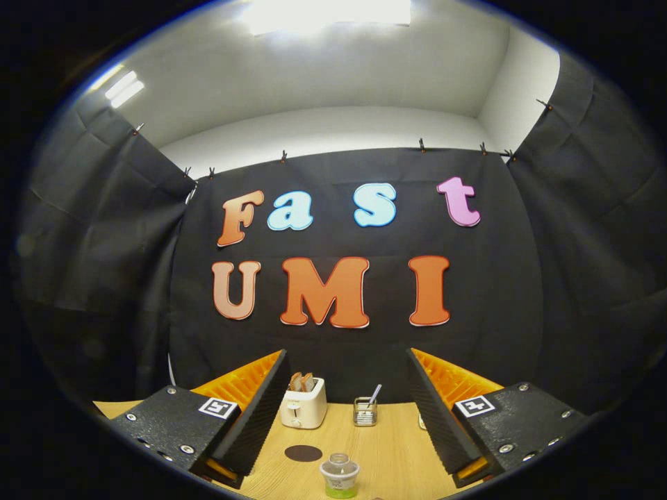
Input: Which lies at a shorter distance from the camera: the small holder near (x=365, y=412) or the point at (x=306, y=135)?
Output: small holder near (x=365, y=412)
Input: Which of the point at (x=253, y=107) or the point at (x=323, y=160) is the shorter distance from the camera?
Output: point at (x=323, y=160)
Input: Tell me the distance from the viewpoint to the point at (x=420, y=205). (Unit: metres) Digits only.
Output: 0.92
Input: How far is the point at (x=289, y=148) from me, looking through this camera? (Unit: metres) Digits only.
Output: 1.93
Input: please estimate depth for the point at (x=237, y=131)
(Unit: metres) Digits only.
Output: 2.21
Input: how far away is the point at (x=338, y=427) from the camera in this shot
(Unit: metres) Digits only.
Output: 0.46
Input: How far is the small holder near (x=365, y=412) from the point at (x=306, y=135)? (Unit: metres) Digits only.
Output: 2.40
